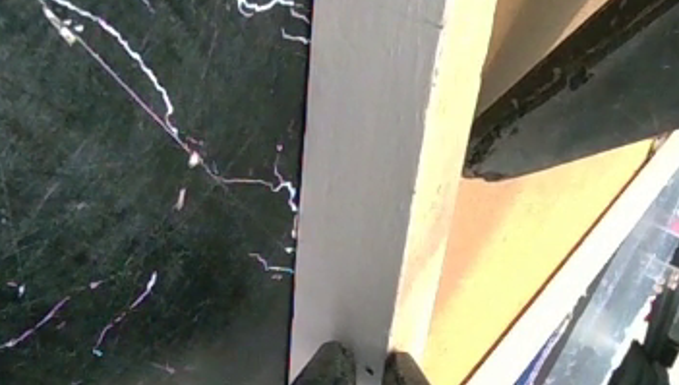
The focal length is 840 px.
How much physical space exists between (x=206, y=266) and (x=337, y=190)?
0.92 inches

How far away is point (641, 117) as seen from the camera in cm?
15.6

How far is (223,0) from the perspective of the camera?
10.1 centimetres

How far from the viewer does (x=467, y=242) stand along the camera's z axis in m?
0.188

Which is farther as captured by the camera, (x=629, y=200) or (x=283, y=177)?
(x=629, y=200)

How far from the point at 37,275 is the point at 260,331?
5.6 cm

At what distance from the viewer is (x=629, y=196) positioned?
326mm

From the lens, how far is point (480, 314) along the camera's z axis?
22.3 centimetres

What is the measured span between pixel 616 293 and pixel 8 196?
527 mm

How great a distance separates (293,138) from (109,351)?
0.041m

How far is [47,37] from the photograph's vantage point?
0.270 feet

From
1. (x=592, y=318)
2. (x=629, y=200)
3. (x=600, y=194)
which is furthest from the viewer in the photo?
(x=592, y=318)

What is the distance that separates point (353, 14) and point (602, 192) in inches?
8.03

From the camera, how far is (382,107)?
11.7 cm

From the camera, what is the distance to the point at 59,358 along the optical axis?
10.2 cm

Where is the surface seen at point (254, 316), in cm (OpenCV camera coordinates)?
(-1.4, 2.1, 13.9)

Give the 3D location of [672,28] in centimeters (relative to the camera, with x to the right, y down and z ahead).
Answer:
(5.4, -2.7, 13.5)

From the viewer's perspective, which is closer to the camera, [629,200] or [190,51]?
[190,51]

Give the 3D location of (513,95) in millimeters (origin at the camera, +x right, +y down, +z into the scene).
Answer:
(30, -16, 144)

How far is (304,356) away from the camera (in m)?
0.154

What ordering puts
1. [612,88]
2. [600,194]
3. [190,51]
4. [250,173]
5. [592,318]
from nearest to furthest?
[190,51] < [250,173] < [612,88] < [600,194] < [592,318]

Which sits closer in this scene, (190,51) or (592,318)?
(190,51)

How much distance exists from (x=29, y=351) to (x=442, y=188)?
63 mm
